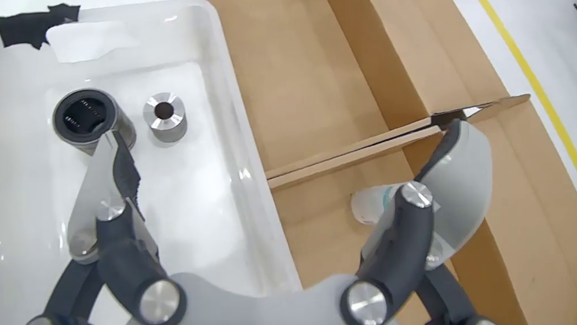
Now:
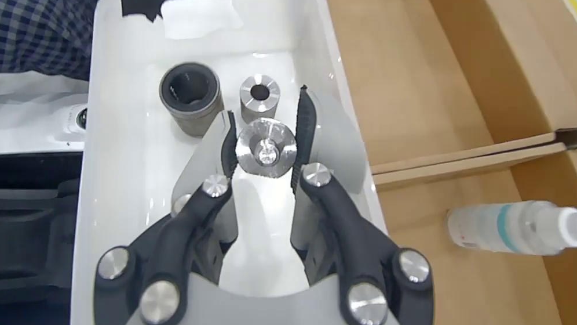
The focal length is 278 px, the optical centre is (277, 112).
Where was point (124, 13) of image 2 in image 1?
[6, 44]
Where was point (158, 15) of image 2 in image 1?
[44, 42]
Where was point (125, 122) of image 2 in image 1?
[25, 153]
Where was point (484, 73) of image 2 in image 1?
[376, 68]
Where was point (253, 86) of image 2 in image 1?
[157, 105]
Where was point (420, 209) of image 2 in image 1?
[328, 195]
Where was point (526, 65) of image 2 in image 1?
[406, 59]
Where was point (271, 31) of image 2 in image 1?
[173, 45]
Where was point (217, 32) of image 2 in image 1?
[115, 51]
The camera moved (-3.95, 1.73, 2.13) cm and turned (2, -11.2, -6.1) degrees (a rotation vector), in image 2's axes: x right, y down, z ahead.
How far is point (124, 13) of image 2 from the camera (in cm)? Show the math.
Same point in image 1: (6, 44)
Lens distortion: too large to triangulate
Estimated depth ≈ 24.8 cm
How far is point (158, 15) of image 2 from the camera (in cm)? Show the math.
Same point in image 1: (44, 42)
Lens distortion: too large to triangulate
Estimated depth ≈ 25.8 cm
